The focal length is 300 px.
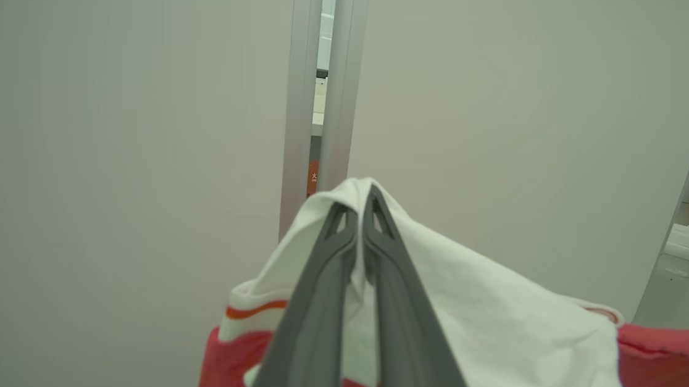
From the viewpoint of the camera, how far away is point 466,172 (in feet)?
1.513

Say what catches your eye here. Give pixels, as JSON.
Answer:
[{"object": "garment", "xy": [497, 330]}]

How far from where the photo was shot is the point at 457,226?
48.2cm

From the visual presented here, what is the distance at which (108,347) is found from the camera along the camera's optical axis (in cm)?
36.4

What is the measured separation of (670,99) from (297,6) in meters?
0.774

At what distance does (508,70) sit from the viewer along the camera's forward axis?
0.442 metres

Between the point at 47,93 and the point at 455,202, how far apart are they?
20.08 inches

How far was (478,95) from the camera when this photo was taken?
43.6 cm

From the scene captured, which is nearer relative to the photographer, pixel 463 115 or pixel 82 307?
pixel 82 307

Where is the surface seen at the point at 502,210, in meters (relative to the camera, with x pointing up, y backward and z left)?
(-0.029, -0.504, -0.268)

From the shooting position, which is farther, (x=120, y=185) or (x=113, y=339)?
(x=113, y=339)

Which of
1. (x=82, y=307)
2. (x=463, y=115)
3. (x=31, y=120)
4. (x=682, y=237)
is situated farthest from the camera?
(x=682, y=237)

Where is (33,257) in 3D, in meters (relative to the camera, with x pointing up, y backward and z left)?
(-0.069, -0.312, 0.330)

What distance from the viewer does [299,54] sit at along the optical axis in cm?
34.7

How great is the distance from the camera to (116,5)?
10.82 inches

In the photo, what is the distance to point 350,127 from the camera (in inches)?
15.41

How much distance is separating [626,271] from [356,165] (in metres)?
0.756

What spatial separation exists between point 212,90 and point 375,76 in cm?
19.7
